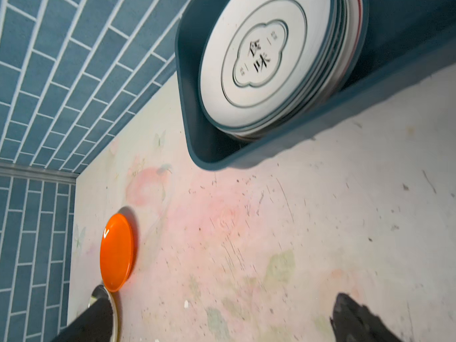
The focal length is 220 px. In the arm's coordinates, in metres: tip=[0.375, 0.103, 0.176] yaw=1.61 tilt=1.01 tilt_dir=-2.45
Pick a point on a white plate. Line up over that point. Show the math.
White plate: at (267, 8)
Going straight down, the gripper lands at: (338, 273)
Gap right in the picture ~ -0.023 m
Gap up in the picture ~ 0.274 m
Picture right, in the arm's axes = (cos(yaw), sin(yaw)) = (cos(1.61), sin(1.61)) = (-0.039, 0.999)
Picture up, in the arm's axes = (-sin(yaw), cos(yaw)) = (-0.999, -0.039)
Move = gap right * picture right + gap up * picture up = -0.023 * (-0.039, 0.999) + 0.274 * (-0.999, -0.039) = (-0.273, -0.034) m
New position = tip + move = (0.375, 0.103) + (-0.273, -0.034) = (0.102, 0.069) m
Length of the move = sqrt((-0.273)**2 + (-0.034)**2) = 0.275 m
Lined up to begin with (within 0.02 m)? 0.275 >= 0.02, so no
